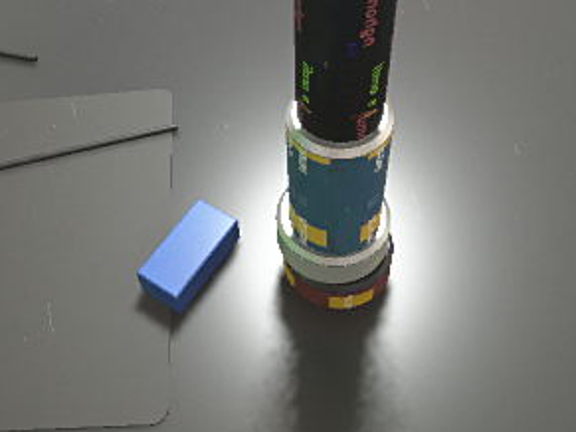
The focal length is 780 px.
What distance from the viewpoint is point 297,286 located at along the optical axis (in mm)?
620

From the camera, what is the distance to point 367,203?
0.52 metres

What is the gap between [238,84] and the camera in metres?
0.76

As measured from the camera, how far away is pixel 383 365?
23.68 inches

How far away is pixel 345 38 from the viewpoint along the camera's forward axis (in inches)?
15.51
